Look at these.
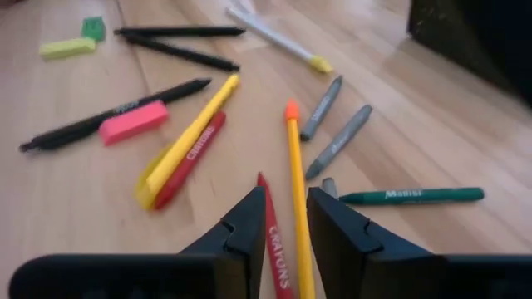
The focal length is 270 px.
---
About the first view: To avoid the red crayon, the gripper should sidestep right.
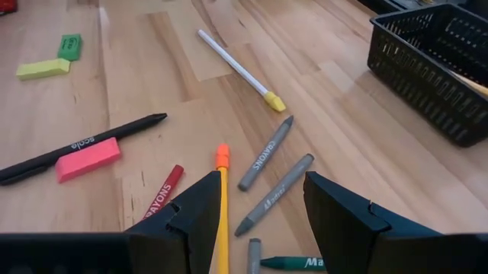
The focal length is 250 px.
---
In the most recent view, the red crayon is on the left.
